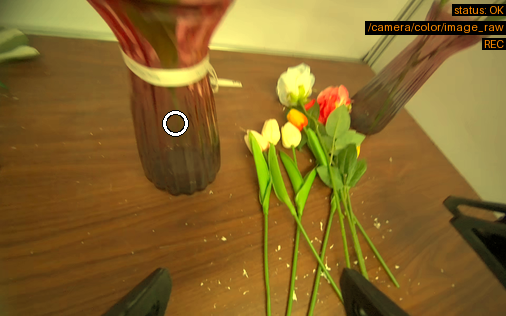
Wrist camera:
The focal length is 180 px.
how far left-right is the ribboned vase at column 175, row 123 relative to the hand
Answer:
Should be 0.069 metres to the left.
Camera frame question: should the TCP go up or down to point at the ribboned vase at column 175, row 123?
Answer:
Move up in the image.
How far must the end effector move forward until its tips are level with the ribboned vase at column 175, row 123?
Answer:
It's 0.095 metres.
